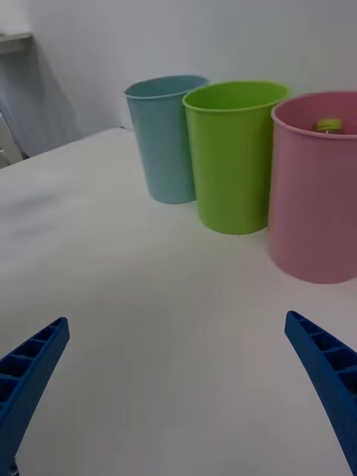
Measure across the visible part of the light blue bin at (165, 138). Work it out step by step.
Physical span ≈ 25.8 cm
Edges: (154, 198), (168, 76)
Span in the image = sqrt((168 - 154)^2 + (198 - 76)^2) = 123 px
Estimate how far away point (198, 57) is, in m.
0.636
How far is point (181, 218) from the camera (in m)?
0.598
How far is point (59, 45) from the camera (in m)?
1.113
